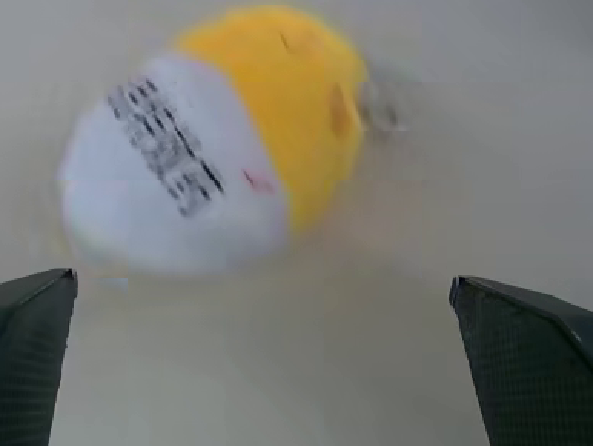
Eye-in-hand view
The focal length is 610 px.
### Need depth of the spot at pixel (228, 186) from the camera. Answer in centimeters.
Roughly 17.0cm from the viewpoint.

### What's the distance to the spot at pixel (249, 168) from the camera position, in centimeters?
It's roughly 17.2cm from the lens.

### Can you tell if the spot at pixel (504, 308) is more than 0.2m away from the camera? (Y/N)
N

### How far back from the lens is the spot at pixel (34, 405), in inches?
3.0in from the camera.

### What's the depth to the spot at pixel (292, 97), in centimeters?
About 18.1cm.

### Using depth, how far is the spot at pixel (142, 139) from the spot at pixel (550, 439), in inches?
About 5.1in apart.

